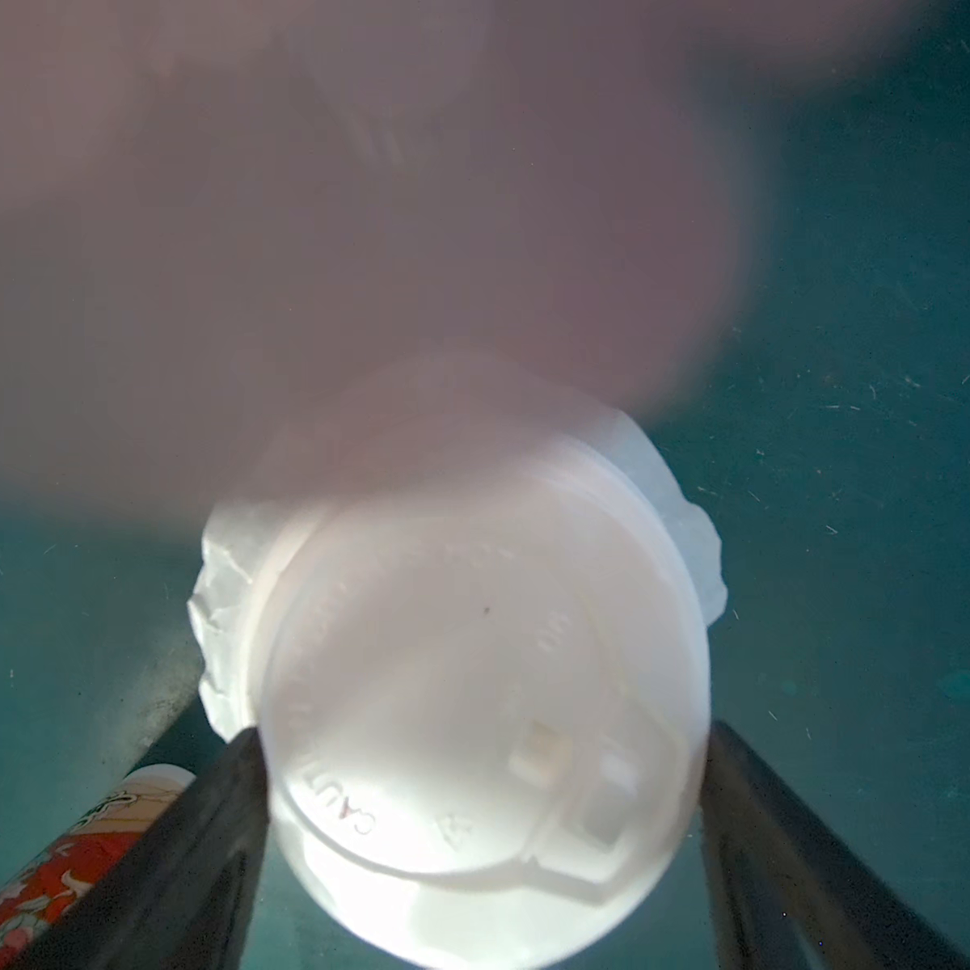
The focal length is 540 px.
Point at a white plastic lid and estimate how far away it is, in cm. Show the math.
Pixel: (445, 806)
Edge pixels: (267, 764), (707, 660)
Span in pixels = √((707 - 267)² + (764 - 660)²) = 452 px
Real span ≈ 6.9 cm
Depth = focal length × real span / span in pixels = 540 × 6.9 / 452 = 8.2 cm
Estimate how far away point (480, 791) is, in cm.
8.0
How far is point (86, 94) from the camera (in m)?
0.274
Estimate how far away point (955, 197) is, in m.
0.272
